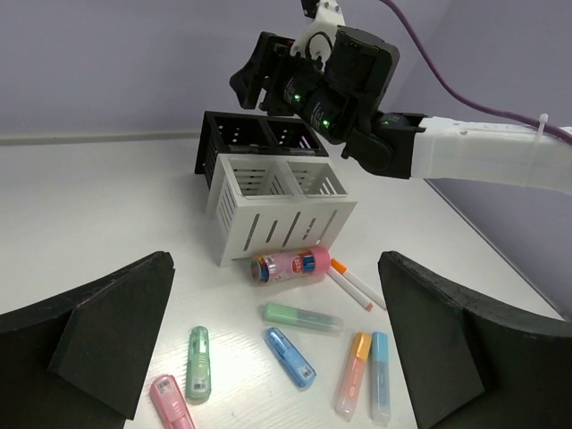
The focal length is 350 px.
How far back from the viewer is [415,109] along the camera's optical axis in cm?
96.6

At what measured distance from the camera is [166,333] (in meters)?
0.42

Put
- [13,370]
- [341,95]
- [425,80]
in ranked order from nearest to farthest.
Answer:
1. [13,370]
2. [341,95]
3. [425,80]

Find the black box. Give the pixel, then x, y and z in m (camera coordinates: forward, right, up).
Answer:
(246, 136), at (0.605, -0.073, 0.144)

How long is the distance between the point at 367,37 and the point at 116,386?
377 millimetres

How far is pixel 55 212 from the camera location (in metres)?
0.49

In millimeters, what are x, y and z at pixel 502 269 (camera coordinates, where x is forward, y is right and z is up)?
(740, 457, -106)

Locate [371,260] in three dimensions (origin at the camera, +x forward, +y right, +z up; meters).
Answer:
(0.629, 0.149, -0.073)

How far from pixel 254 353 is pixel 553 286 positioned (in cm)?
68.8

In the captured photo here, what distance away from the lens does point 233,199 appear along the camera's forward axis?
44.8cm

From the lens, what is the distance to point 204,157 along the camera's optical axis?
611 mm

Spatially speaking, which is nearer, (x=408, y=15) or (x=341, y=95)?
(x=341, y=95)

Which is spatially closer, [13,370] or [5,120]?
[13,370]

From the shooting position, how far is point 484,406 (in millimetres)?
73

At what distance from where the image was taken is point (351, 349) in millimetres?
489

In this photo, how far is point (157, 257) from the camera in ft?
0.44

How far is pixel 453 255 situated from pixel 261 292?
1.430 ft

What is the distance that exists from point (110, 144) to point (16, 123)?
0.14m
